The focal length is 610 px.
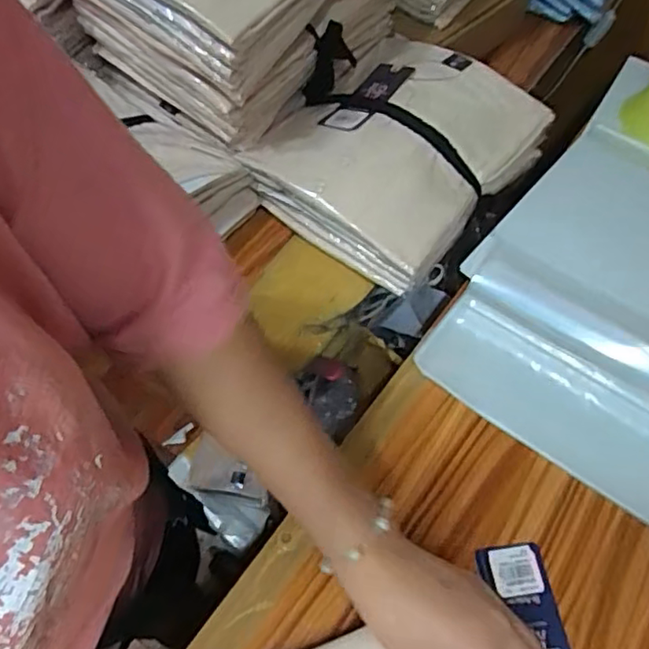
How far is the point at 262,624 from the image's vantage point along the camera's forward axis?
437 mm

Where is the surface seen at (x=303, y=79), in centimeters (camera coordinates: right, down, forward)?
(-2.2, -25.0, 60.7)

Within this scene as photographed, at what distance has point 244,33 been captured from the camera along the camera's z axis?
44.6 centimetres

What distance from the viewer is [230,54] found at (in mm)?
460

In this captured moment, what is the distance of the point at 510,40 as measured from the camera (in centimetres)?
78.4

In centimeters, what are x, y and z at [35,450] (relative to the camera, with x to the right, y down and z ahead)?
(-10.0, 4.4, 21.1)

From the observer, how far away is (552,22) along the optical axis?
83.6 cm

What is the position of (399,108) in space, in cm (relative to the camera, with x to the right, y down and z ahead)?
(7.3, -21.3, 58.9)

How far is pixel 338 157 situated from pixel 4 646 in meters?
0.457

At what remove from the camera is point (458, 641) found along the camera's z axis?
0.350 metres

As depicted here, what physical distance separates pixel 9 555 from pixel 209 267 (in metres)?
0.170

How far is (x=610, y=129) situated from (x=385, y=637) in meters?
0.606

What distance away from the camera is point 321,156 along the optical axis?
0.563 metres

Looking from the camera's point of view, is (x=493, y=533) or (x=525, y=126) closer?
(x=493, y=533)

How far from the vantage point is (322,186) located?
1.790ft

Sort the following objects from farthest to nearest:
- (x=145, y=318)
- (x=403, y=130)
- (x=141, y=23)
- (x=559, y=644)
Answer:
(x=403, y=130) > (x=141, y=23) > (x=559, y=644) > (x=145, y=318)

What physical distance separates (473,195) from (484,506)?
287 millimetres

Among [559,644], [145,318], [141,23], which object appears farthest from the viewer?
[141,23]

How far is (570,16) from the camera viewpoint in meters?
0.820

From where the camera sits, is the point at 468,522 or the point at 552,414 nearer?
the point at 468,522

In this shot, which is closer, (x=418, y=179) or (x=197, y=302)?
(x=197, y=302)

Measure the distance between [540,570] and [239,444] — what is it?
10.11 inches

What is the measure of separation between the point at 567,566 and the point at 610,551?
0.118ft
